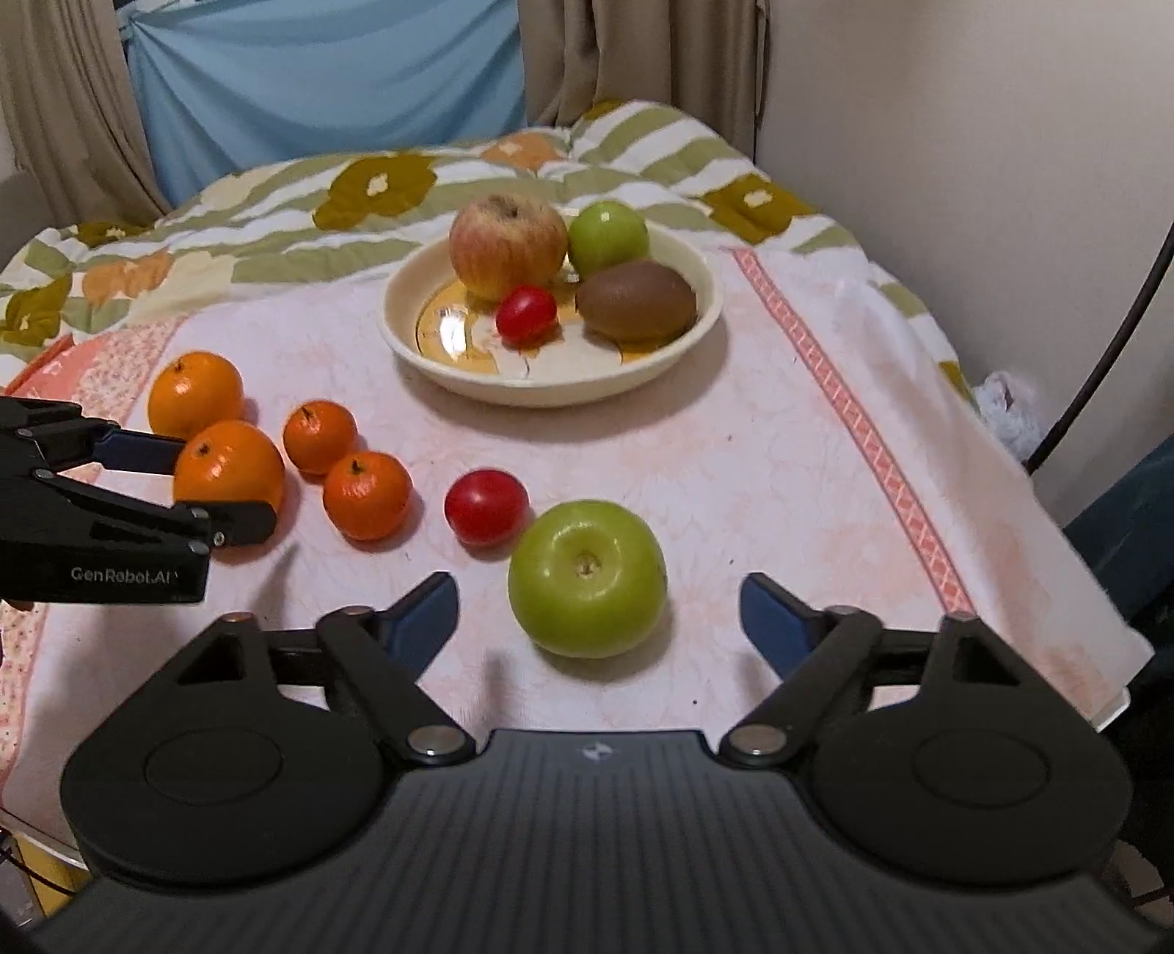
the small green apple at [588, 581] grip opening - 2.0 inches
point-to-point distance the kiwi at [642, 299]–the blue cloth at [238, 84] - 61.7 inches
shallower of the red-yellow apple at [507, 243] and the blue cloth at [238, 84] - the red-yellow apple
true width of the kiwi at [642, 299] - 2.5 inches
farthest of the small green apple at [588, 581] and the kiwi at [642, 299] - the kiwi
viewer distance to the cream plate at [430, 323] - 12.5 inches
